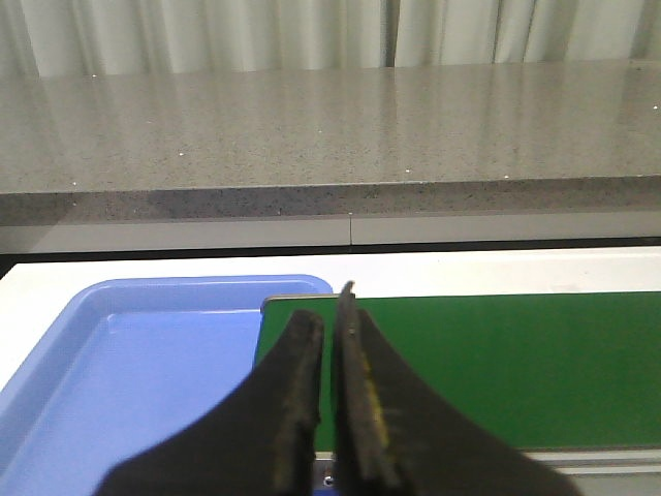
What's the as-the-crow-flies distance from the spot at pixel (399, 19) to the spot at pixel (227, 409), in metres?
About 1.117 m.
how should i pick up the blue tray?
grip it by its raised rim
Is the green conveyor belt @ (496, 362) set back farther from the camera than the blue tray @ (135, 373)? Return a boolean.
False
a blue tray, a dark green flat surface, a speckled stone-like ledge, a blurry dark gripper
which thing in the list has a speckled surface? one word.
ledge
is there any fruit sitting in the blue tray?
no, the part of the blue tray that's in view is empty.
